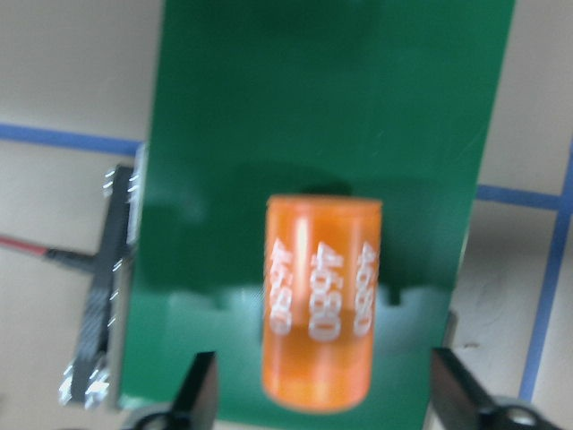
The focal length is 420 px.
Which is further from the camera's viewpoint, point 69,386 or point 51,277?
point 51,277

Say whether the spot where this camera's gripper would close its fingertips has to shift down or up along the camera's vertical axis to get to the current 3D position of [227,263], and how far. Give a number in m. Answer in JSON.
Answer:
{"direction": "up", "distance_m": 0.036}

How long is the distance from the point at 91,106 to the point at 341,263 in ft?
0.626

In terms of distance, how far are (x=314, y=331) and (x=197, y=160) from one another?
9.0 cm

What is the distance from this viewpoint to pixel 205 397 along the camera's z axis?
0.129m

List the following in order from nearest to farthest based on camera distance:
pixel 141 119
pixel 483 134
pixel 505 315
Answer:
pixel 483 134 → pixel 141 119 → pixel 505 315

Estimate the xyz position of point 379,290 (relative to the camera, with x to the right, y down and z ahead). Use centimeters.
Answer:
(4.2, 3.4, 19.3)

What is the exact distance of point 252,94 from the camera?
0.595 feet

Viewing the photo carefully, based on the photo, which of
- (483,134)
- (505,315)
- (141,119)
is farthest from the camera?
(505,315)

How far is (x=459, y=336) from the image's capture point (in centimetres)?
27.7

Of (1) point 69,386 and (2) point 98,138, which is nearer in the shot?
(1) point 69,386

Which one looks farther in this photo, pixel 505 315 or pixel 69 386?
pixel 505 315

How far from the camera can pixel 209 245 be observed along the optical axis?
0.191 metres

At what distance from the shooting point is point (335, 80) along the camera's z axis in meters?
0.181

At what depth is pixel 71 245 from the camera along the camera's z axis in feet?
0.866

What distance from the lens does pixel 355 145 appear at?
18.4cm

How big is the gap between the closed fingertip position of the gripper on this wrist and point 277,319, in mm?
24

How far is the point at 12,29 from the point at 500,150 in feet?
1.006

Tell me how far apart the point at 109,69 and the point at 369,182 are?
17.4 centimetres

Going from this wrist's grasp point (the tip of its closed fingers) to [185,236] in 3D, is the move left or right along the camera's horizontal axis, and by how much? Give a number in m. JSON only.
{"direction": "left", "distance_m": 0.060}

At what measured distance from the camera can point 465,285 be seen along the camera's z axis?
0.892 ft

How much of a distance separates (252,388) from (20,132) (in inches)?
8.14

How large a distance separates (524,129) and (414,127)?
120 mm

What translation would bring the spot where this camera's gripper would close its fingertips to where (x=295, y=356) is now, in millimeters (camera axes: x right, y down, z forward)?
(-10, -4, 0)

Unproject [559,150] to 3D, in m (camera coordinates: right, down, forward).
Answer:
(0.171, -0.042, 0.262)

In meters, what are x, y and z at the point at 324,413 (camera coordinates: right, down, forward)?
(0.017, 0.095, 0.201)

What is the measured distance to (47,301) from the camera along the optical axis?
0.269m
